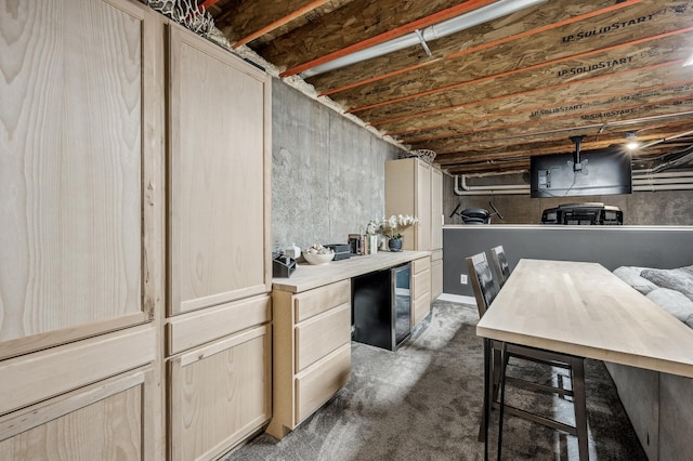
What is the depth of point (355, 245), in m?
3.184
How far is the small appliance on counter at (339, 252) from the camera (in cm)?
276.0
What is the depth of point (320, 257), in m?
2.451
